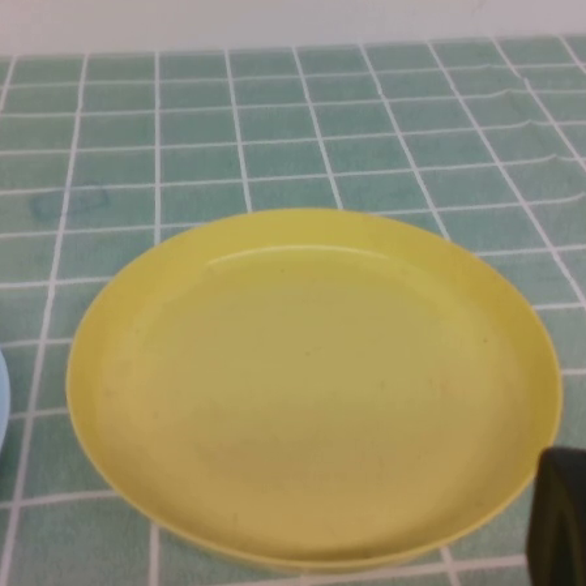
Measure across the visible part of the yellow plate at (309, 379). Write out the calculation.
Physical size ≈ 18.6 cm
Edge pixels: (67, 390), (561, 390)
Size in pixels = 561 − 67 = 494 px
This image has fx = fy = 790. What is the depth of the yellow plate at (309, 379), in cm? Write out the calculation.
Distance from the camera = focal length × physical size / size in pixels = 790 × 18.6 / 494 = 29.7 cm
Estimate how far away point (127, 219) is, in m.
0.395
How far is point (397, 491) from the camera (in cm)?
28.4
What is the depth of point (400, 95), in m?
0.489
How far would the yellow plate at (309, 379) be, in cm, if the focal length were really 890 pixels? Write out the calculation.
Distance from the camera = focal length × physical size / size in pixels = 890 × 18.6 / 494 = 33.5 cm
